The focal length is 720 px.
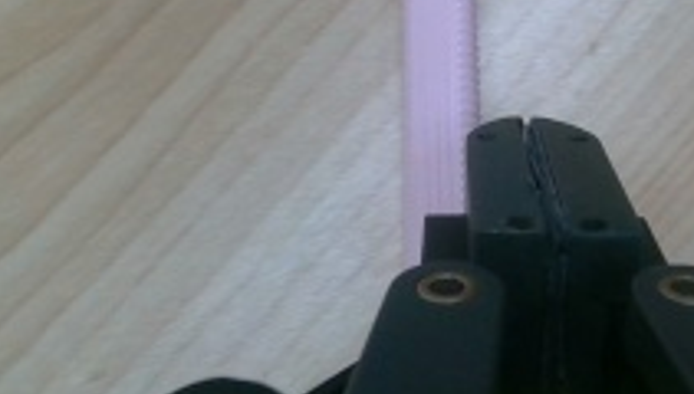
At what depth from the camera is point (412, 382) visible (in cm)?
6.3

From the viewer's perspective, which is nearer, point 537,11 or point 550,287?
point 550,287

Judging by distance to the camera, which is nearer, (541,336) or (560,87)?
(541,336)

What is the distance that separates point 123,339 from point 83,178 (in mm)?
28

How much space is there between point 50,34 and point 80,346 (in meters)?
0.056

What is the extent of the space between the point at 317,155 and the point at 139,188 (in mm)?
30

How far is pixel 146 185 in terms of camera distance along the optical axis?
12.6 cm

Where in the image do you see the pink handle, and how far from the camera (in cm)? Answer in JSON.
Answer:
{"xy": [439, 27], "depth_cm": 12.4}

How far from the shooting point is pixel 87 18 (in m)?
0.137

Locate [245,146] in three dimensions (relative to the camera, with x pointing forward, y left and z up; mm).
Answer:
(126, 16, 9)

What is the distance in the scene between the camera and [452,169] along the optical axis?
102 mm

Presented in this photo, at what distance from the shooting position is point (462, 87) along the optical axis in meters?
0.114

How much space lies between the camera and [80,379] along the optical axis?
0.119 metres

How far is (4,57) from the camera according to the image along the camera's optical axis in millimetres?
137

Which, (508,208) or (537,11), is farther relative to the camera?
(537,11)

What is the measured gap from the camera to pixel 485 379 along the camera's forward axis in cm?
6.2

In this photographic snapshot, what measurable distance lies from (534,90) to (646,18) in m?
0.026

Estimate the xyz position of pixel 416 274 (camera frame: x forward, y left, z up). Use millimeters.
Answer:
(79, -8, -8)
